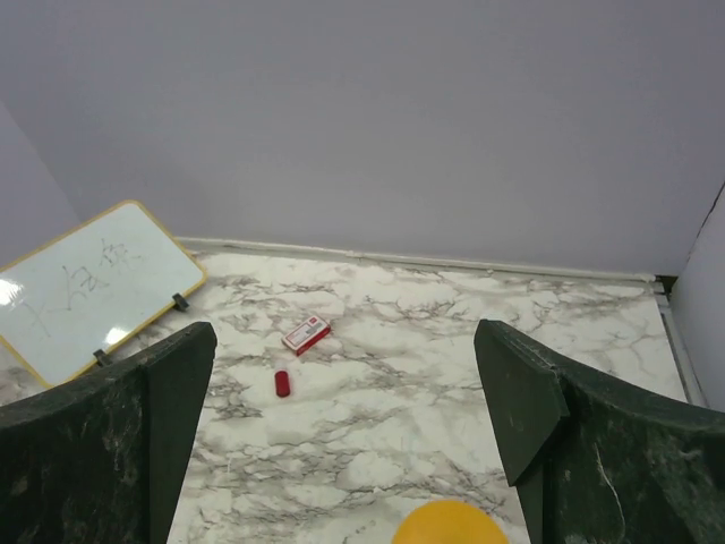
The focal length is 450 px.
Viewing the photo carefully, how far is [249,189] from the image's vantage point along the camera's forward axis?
32.40 inches

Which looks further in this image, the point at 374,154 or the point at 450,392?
the point at 374,154

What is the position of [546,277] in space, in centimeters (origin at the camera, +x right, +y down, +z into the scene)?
(31.0, 0.5, 75.8)

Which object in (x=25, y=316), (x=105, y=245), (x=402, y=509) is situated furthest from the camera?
(x=105, y=245)

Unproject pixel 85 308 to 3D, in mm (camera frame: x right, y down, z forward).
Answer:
(-447, 55, 708)

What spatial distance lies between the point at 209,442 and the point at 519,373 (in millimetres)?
581

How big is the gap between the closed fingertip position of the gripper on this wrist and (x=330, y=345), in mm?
558

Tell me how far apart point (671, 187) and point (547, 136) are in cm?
19.8

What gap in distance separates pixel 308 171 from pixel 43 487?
73.0cm

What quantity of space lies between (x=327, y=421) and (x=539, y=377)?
21.32 inches

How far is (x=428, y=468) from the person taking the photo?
21.36 inches

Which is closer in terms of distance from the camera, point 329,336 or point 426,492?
point 426,492

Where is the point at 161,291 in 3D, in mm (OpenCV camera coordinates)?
(-349, 30, 763)

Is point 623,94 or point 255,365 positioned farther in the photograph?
point 255,365

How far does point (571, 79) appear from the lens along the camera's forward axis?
1.877ft

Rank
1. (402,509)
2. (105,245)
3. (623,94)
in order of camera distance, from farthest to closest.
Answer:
(105,245)
(623,94)
(402,509)

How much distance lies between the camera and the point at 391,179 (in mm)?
739

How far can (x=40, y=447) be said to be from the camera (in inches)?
2.67

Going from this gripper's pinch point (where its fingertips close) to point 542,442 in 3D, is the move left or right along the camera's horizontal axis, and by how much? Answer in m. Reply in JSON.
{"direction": "right", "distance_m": 0.046}

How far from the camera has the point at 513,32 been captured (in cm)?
54.9

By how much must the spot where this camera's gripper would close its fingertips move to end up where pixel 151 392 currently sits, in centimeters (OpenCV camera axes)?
(-4.3, 0.9, -4.6)

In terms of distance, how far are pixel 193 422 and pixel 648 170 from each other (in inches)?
27.71

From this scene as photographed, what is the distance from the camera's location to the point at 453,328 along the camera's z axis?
698mm

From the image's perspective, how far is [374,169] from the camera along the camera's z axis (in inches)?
28.85

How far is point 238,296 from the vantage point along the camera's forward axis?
79.8 cm

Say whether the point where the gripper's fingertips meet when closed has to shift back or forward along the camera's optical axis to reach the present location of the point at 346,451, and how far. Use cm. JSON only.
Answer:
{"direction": "forward", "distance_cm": 41.9}

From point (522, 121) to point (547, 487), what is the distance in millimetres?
617
